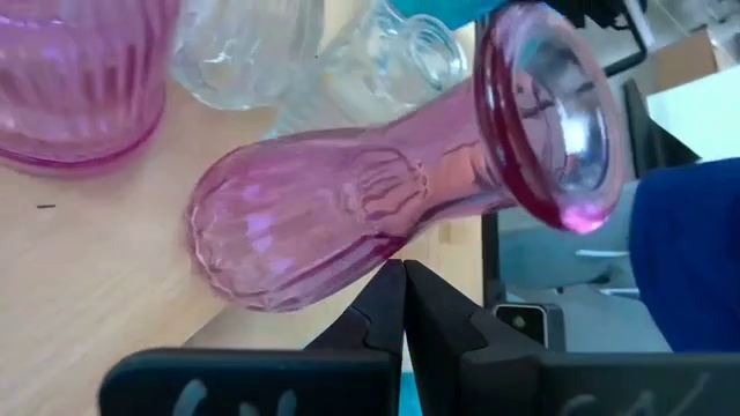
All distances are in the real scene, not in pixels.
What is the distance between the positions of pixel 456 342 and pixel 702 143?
3419mm

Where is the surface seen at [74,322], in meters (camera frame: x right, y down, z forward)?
(-0.104, 0.039, 0.130)

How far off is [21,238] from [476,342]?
0.496 feet

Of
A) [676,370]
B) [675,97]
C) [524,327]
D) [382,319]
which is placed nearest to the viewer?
[676,370]

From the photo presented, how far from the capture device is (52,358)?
0.411ft

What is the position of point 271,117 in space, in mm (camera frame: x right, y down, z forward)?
(-50, -46, 184)

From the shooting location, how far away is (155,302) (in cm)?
14.4

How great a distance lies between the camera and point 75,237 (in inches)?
5.26

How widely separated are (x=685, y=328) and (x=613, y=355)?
0.721 m

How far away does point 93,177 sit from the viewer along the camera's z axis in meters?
0.139

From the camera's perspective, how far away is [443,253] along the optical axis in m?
0.296

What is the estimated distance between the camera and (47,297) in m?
0.127

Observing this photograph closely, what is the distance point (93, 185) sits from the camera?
139 mm

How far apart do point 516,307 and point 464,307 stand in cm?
23.8

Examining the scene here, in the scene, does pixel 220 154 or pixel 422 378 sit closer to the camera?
pixel 422 378

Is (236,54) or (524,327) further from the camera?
(524,327)

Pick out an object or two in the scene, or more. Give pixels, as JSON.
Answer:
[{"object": "smaller pink vase", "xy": [312, 225]}]

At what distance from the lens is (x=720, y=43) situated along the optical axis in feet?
8.868
